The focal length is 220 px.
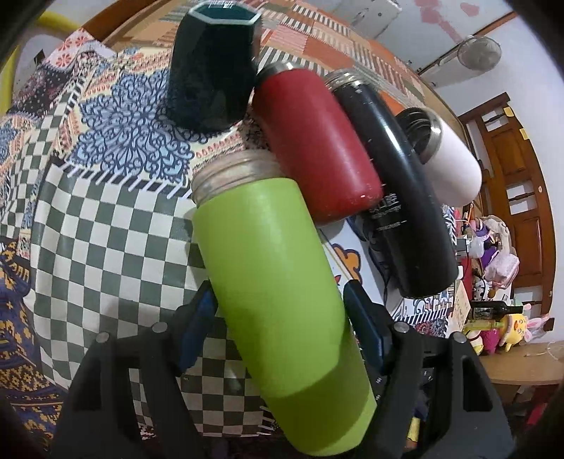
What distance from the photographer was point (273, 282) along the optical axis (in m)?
0.080

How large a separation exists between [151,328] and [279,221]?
68mm

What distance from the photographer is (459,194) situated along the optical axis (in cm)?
19.1

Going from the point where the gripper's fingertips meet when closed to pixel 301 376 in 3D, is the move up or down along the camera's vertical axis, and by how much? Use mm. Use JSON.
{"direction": "down", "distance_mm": 27}

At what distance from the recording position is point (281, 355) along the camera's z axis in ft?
0.249

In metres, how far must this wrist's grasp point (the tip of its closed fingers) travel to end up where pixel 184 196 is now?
0.086

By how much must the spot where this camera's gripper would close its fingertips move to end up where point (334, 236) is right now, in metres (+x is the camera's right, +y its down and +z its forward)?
(0.042, -0.027, 0.039)

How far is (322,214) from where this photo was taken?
12.2 centimetres

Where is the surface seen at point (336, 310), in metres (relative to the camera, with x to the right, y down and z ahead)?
(0.024, 0.036, 0.087)

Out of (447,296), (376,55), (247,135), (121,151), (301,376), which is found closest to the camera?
(301,376)

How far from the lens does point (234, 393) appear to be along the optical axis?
114mm

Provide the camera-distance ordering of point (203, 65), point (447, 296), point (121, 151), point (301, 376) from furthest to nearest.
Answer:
point (447, 296), point (121, 151), point (203, 65), point (301, 376)

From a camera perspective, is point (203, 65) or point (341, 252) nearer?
point (203, 65)

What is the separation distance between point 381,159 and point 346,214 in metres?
0.060

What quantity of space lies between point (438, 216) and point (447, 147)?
75 millimetres

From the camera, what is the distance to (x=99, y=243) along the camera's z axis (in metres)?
0.104

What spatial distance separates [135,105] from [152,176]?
76 millimetres

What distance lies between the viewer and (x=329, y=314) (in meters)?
0.084

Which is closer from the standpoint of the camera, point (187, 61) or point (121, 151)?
point (187, 61)

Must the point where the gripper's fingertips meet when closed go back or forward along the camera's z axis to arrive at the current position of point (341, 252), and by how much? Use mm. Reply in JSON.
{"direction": "forward", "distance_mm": 38}

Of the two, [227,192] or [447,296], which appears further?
[447,296]

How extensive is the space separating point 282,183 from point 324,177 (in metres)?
0.035

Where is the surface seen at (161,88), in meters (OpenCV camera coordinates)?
(-0.107, -0.124, 0.141)

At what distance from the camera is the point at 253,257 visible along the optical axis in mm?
81

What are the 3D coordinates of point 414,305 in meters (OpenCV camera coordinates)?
(0.145, 0.087, 0.196)

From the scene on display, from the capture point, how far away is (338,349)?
0.080 metres
